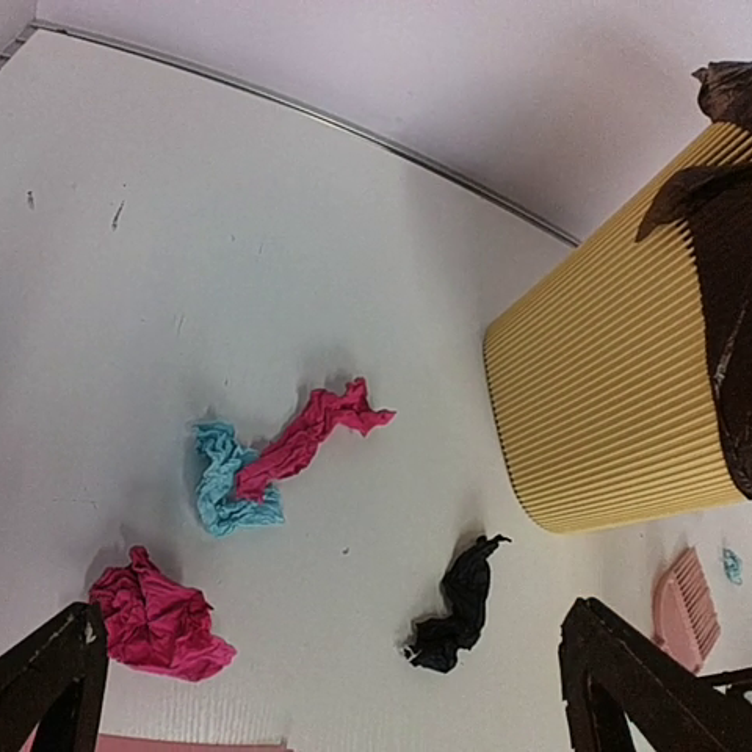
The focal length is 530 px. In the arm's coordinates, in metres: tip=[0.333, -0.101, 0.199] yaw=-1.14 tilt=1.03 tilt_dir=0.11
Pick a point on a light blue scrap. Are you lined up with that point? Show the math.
Light blue scrap: at (221, 513)
Spot straight below the gripper: (169, 630)
Gap right in the picture ~ 0.027 m
Gap up in the picture ~ 0.065 m
Picture right, in the arm's axes = (cos(yaw), sin(yaw)) = (cos(-1.14), sin(-1.14)) = (0.418, -0.909)
Picture up, in the arm's axes = (-sin(yaw), cos(yaw)) = (0.909, 0.418)
Move = gap right * picture right + gap up * picture up = 0.027 * (0.418, -0.909) + 0.065 * (0.909, 0.418) = (0.070, 0.003) m
Target = tip + move = (0.333, -0.101) + (0.070, 0.003) = (0.403, -0.098) m
Distance to move = sqrt(0.070**2 + 0.003**2) = 0.070 m
Lined up (within 0.02 m)? 0.070 >= 0.02, so no
